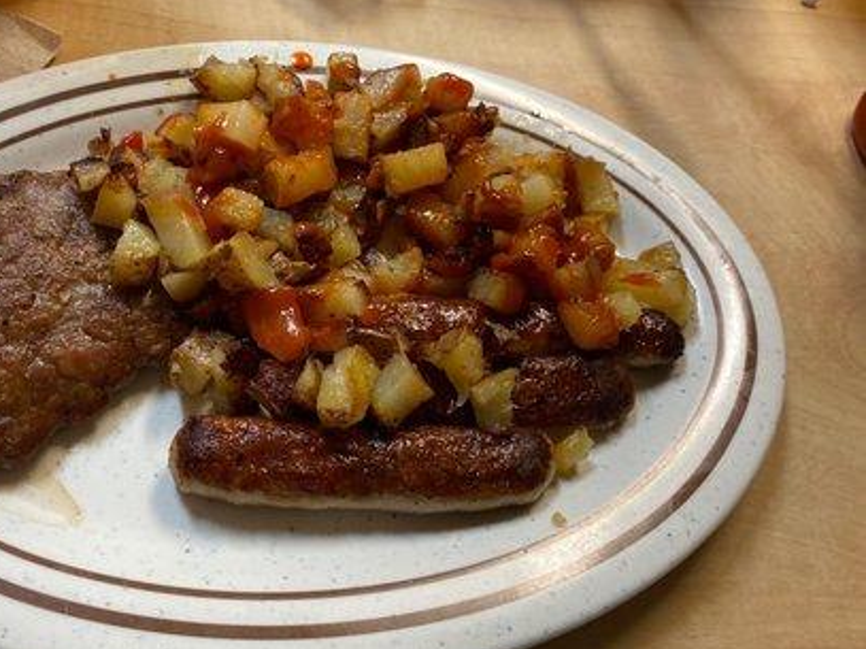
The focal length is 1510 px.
Question: Pick the larger object: the diced home fries or the browned sausage link at x=358, y=462.
Answer: the diced home fries

Question: Does the fried potato cube at x=205, y=369 measure wider than 4 cm across? Return a boolean.
Answer: false

Question: I want to know how far the fried potato cube at x=205, y=369 is from the camera.
Answer: 42 cm

